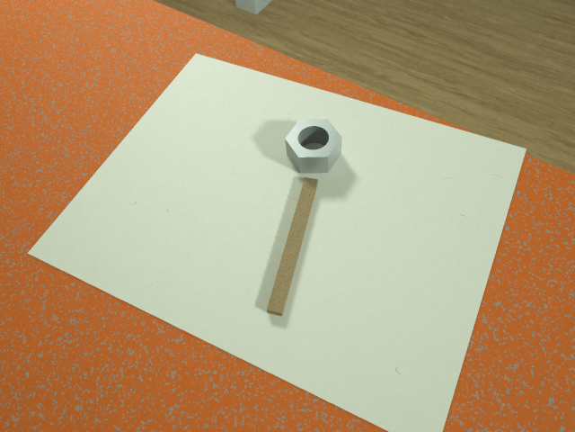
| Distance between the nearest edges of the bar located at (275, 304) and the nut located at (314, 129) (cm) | 0.8 |
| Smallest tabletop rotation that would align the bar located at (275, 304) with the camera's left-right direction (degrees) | 76 |
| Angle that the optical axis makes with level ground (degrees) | 58 |
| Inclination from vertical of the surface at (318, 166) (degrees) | 0 |
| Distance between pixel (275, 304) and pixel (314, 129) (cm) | 14.6 |
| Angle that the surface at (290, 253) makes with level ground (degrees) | 0 |
